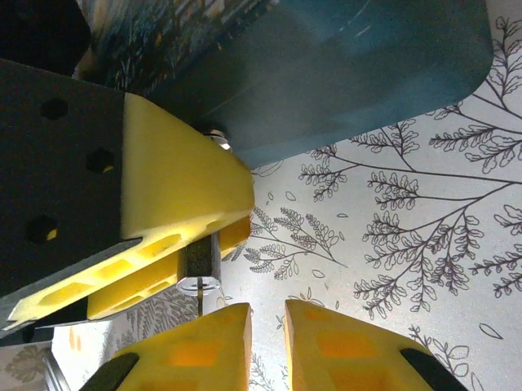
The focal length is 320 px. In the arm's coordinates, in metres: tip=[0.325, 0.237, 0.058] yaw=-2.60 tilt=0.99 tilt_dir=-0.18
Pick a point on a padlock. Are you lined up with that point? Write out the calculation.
Padlock: at (198, 259)
Where the gripper would land if lowered straight down: (353, 297)
Gap right in the picture: about -0.005 m
Gap up in the picture: about 0.017 m
Picture right, in the arm's axes = (cos(yaw), sin(yaw)) = (cos(-2.60), sin(-2.60)) = (-0.857, -0.516)
Picture up, in the arm's axes = (-sin(yaw), cos(yaw)) = (0.516, -0.857)
Move = gap right * picture right + gap up * picture up = -0.005 * (-0.857, -0.516) + 0.017 * (0.516, -0.857) = (0.013, -0.012) m
Goal = tip + move = (0.325, 0.237) + (0.013, -0.012) = (0.338, 0.225) m
Length of the move = sqrt(0.013^2 + (-0.012)^2) = 0.018 m
Lined up (within 0.02 m)? 0.018 < 0.02, so yes
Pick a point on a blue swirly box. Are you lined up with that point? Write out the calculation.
Blue swirly box: at (351, 73)
Where the gripper would land if lowered straight down: (353, 297)
Gap right in the picture: about 0.034 m
Gap up in the picture: about 0.062 m
Picture right, in the arm's axes = (cos(yaw), sin(yaw)) = (cos(-2.60), sin(-2.60)) = (-0.857, -0.516)
Picture up, in the arm's axes = (-sin(yaw), cos(yaw)) = (0.516, -0.857)
Move = gap right * picture right + gap up * picture up = 0.034 * (-0.857, -0.516) + 0.062 * (0.516, -0.857) = (0.003, -0.071) m
Goal = tip + move = (0.325, 0.237) + (0.003, -0.071) = (0.328, 0.166) m
Length of the move = sqrt(0.003^2 + (-0.071)^2) = 0.071 m
Lined up (within 0.02 m)? 0.071 >= 0.02, so no
